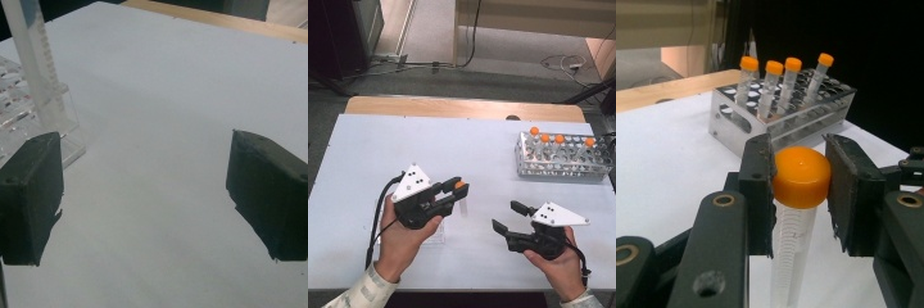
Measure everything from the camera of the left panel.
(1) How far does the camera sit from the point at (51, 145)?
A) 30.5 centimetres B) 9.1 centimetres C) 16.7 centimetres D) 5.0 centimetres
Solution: B) 9.1 centimetres
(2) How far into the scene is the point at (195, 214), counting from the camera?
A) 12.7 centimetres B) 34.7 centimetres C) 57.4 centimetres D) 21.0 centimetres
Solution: D) 21.0 centimetres
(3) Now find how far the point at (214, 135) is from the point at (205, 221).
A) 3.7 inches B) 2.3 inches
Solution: A) 3.7 inches
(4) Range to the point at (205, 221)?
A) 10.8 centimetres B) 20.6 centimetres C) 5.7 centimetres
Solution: B) 20.6 centimetres
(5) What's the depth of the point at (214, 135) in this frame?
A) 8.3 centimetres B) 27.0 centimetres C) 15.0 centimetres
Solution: B) 27.0 centimetres
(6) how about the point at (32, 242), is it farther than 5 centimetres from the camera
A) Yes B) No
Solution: A) Yes
